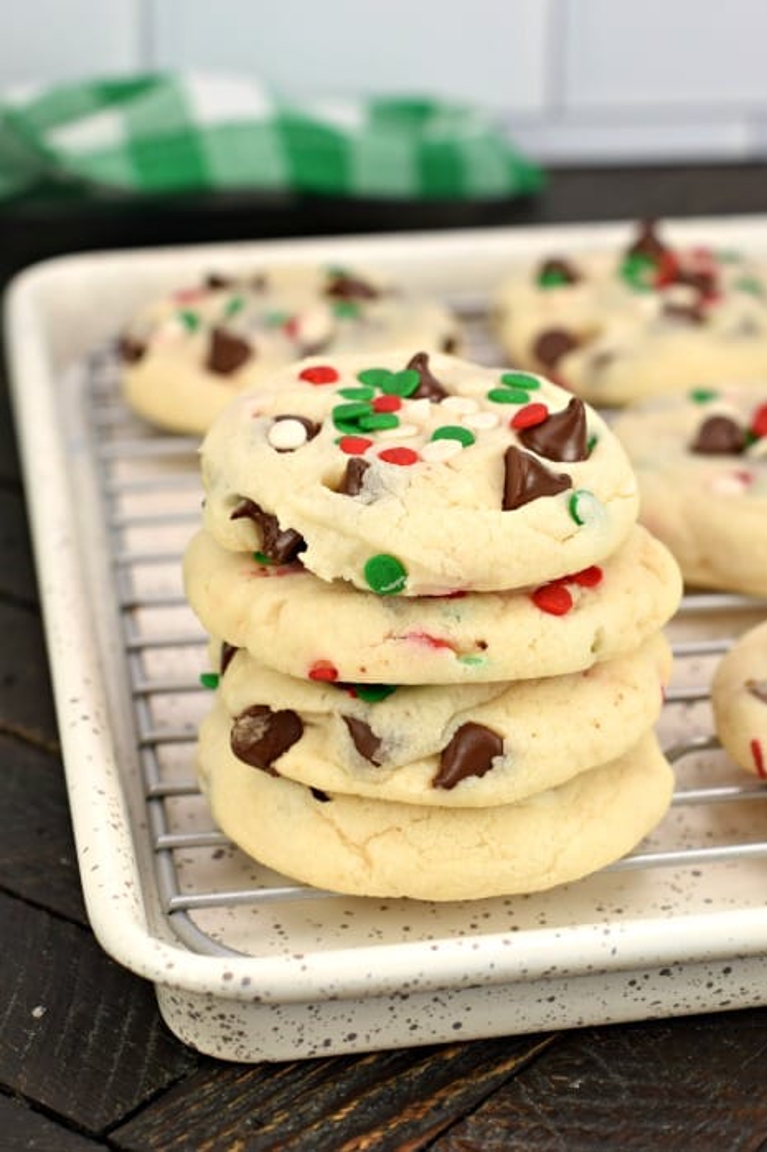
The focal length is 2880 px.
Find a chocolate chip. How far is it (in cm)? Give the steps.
Location: (264, 735)
Edge pixels: (231, 750), (299, 720)
Size in pixels = sqrt((299 - 231)**2 + (750 - 720)**2) = 74 px
Real size ~ 1.2 cm
Depth = focal length * real size / size in pixels = 2880 * 1.2 / 74 = 46.7 cm
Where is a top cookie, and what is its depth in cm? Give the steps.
Location: (416, 476)
Edge pixels: (205, 462), (634, 489)
Size in pixels = sqrt((634 - 205)**2 + (489 - 462)**2) = 430 px
Real size ~ 7.1 cm
Depth = focal length * real size / size in pixels = 2880 * 7.1 / 430 = 47.6 cm
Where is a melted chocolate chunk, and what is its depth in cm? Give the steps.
Location: (271, 532)
Edge pixels: (239, 502), (296, 557)
Size in pixels = sqrt((296 - 239)**2 + (557 - 502)**2) = 79 px
Real size ~ 1.3 cm
Depth = focal length * real size / size in pixels = 2880 * 1.3 / 79 = 47.4 cm
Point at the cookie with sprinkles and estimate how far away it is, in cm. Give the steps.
Location: (431, 626)
Edge pixels: (198, 616), (668, 616)
Size in pixels = 668 - 198 = 470 px
Real size ~ 7.6 cm
Depth = focal length * real size / size in pixels = 2880 * 7.6 / 470 = 46.6 cm
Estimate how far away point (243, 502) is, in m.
0.478
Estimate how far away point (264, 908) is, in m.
0.487
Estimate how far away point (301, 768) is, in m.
0.475
